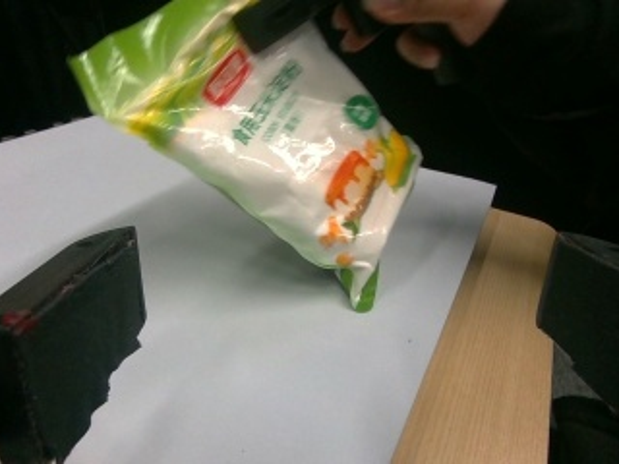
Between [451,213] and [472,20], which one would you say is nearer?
[472,20]

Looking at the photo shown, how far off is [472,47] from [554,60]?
0.047 m

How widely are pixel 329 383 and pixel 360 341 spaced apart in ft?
0.121

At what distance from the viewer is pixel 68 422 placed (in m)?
0.065

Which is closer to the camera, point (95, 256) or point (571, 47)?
point (95, 256)

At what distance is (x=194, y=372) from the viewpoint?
8.74 inches

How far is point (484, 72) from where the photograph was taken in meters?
0.262

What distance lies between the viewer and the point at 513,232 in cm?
40.6

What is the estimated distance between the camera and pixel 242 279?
0.955 ft

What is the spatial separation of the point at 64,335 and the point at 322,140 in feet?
0.706

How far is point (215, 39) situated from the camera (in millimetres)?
240

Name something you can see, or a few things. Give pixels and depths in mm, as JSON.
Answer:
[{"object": "bag", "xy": [279, 126], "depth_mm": 251}]

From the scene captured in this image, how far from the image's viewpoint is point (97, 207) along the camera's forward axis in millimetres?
359

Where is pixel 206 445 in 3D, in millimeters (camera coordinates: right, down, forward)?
(-47, 97, 189)

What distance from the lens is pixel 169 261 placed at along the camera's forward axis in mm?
301

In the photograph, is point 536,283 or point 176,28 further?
point 536,283

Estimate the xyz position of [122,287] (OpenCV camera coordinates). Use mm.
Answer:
(-35, 10, 79)

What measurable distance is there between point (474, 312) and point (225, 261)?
0.610 ft
